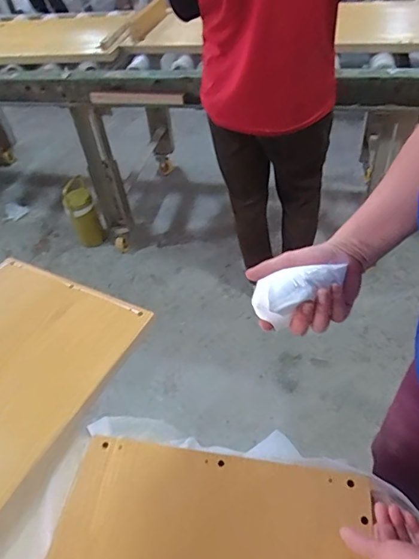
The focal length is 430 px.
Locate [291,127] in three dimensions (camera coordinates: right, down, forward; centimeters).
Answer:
(20.7, -38.5, 110.0)

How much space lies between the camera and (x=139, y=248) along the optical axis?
190.4 cm

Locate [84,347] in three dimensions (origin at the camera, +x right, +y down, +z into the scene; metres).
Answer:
(-0.225, 0.123, 0.782)

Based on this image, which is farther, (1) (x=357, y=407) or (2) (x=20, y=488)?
(1) (x=357, y=407)

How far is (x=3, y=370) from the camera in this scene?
30.11 inches

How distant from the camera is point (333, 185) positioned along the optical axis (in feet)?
6.857

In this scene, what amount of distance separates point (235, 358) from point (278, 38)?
0.951 m

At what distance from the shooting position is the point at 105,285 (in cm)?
176.4

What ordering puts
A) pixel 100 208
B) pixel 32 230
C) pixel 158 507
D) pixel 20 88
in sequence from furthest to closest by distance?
pixel 32 230, pixel 100 208, pixel 20 88, pixel 158 507

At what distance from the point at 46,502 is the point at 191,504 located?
0.679 feet

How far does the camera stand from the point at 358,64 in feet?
4.122

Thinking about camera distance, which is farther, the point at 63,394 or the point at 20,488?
the point at 63,394

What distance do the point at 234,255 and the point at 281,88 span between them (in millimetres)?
853

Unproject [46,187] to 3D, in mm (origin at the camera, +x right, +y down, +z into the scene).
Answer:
(-879, -498, 2334)

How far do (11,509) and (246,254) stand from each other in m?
1.039

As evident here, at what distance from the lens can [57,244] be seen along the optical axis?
1936mm

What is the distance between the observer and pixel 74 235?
77.75 inches

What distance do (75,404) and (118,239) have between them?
1225mm

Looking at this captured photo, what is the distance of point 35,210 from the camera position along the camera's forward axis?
6.860 ft

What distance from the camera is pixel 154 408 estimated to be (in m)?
1.364

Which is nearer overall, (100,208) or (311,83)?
(311,83)

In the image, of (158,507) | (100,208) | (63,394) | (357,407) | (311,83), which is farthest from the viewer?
(100,208)

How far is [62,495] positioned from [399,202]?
1.935 ft
